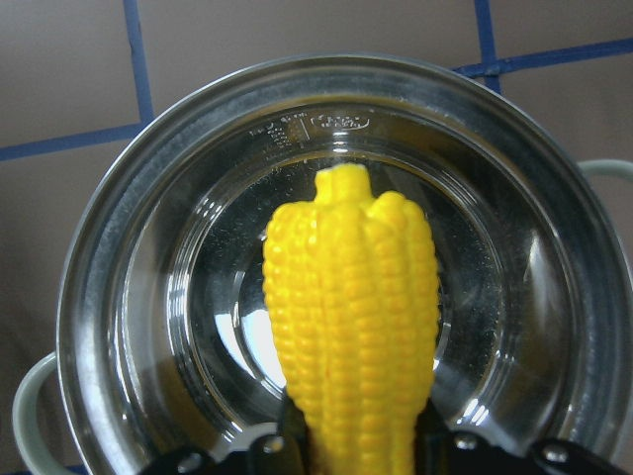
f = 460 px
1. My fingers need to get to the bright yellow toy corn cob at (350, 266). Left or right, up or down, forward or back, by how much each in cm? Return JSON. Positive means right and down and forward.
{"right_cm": -0.4, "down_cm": -5.6, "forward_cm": -4.3}
